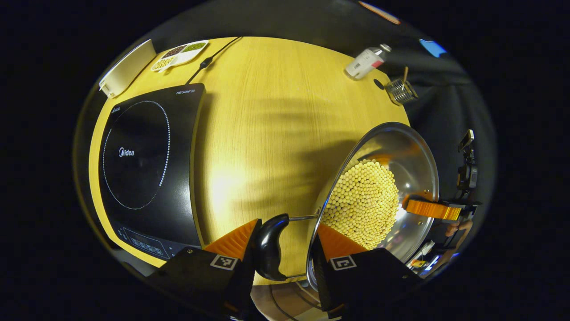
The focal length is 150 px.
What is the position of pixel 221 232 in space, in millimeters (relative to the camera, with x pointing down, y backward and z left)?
(129, -191, 105)

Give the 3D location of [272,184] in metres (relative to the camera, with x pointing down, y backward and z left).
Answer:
(0.037, -0.221, 0.019)

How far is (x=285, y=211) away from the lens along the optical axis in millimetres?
220

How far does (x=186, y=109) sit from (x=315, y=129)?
0.222m

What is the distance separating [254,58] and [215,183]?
0.322 meters

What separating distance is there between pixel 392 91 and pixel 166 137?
1.960 feet

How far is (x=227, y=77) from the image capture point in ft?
0.735

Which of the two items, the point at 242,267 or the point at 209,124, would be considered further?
the point at 209,124

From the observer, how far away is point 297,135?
0.241m

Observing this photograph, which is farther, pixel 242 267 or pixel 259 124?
pixel 259 124

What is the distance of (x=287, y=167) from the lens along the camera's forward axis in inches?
9.04

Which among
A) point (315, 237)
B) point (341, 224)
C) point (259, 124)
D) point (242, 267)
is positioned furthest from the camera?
point (259, 124)

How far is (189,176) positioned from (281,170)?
138 millimetres

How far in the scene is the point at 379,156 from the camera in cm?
21.5

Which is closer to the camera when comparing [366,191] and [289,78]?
[366,191]

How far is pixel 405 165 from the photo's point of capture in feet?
0.660

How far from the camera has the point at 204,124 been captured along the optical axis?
20.6 centimetres

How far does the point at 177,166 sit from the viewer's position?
0.147 m

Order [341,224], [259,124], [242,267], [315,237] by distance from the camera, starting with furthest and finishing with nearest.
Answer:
[259,124], [341,224], [315,237], [242,267]

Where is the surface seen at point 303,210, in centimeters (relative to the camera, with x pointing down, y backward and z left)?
(8.9, -22.7, -3.0)

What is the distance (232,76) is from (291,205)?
1.007 feet

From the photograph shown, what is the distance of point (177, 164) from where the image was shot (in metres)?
0.148

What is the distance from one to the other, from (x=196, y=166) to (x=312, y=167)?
0.194 meters
